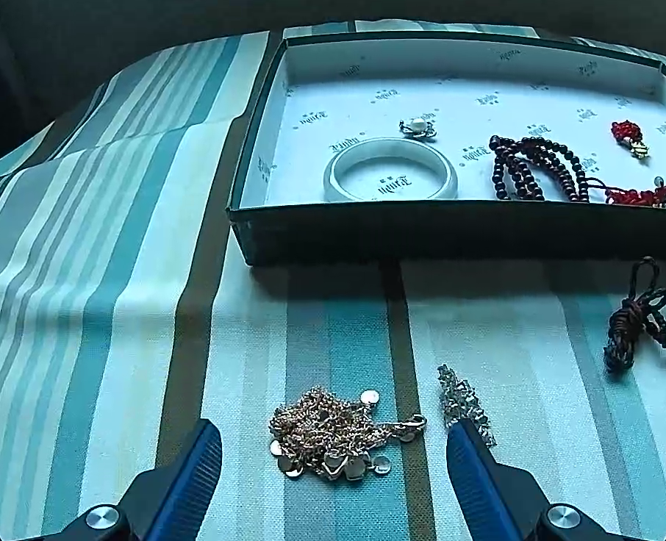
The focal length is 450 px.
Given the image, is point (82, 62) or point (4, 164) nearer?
point (4, 164)

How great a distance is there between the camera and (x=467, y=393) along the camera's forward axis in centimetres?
15.0

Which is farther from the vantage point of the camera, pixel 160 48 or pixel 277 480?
pixel 160 48

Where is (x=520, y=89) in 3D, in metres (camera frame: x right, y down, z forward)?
(0.145, -0.145, 0.312)

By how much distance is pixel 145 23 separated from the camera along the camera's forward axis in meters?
0.65

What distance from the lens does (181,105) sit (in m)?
0.38

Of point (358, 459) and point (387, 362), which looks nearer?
point (358, 459)

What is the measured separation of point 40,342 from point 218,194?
0.417 feet

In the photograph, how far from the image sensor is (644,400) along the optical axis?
0.476ft

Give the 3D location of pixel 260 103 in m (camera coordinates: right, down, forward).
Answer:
(-0.042, -0.099, 0.252)

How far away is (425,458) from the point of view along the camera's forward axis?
0.14 metres

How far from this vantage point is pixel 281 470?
0.472 ft

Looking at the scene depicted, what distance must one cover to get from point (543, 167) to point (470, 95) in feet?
0.32

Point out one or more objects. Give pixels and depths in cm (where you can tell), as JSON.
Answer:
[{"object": "gold chain", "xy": [336, 441]}, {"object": "silver clasp", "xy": [464, 397], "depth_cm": 14.9}]

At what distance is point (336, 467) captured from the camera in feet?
0.46

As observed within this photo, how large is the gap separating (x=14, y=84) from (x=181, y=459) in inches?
33.73

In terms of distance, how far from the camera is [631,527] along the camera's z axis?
11.4cm

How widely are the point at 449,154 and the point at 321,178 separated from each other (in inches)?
3.03
